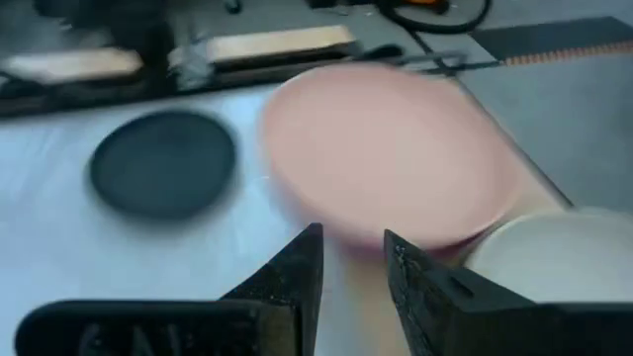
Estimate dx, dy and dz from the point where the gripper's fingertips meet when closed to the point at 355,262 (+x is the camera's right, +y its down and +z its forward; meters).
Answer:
(0.033, 0.078, 0.260)

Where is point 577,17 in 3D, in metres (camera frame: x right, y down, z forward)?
(1.862, -1.162, 2.278)

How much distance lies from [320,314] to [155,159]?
11.78 inches

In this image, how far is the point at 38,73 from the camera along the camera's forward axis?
0.529m

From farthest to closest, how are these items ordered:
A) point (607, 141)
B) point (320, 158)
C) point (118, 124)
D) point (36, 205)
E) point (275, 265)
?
point (607, 141)
point (118, 124)
point (36, 205)
point (320, 158)
point (275, 265)

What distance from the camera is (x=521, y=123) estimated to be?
63.85 inches

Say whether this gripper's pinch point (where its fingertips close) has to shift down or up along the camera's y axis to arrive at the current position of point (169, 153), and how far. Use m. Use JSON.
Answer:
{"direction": "up", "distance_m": 0.054}

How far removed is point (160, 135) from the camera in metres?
0.453

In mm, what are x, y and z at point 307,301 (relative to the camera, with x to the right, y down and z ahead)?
(-2, 27, 70)

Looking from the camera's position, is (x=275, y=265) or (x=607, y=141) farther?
(x=607, y=141)

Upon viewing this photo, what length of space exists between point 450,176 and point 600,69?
7.838 feet

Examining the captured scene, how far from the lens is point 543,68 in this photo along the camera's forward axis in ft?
6.221

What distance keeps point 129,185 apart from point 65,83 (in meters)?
0.242

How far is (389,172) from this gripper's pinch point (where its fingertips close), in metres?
0.178

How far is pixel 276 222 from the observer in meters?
0.396

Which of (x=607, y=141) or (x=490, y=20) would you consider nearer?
(x=607, y=141)

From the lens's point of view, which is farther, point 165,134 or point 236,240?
point 165,134

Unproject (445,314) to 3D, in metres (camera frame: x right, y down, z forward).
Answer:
(0.025, 0.027, 0.063)

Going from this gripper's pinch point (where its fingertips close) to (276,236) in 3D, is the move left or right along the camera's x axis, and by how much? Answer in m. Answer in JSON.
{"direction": "left", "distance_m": 0.060}

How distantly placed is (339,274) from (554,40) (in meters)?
2.541

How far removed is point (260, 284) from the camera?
2.56 inches

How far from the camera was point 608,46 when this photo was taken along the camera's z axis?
207.2 centimetres

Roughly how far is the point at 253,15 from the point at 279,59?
1.832 meters

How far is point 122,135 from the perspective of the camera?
438mm

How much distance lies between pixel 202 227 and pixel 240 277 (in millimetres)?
81

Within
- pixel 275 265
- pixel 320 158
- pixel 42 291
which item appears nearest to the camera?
pixel 275 265

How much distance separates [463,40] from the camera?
6.673 feet
